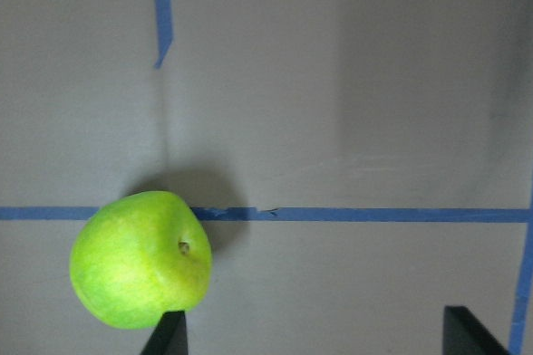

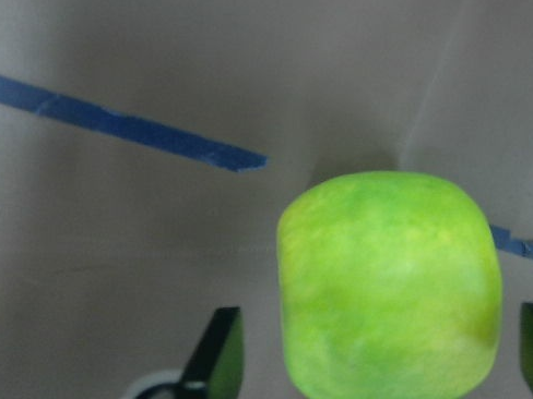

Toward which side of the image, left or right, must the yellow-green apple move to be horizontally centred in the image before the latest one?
right

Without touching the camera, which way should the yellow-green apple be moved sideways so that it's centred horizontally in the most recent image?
left

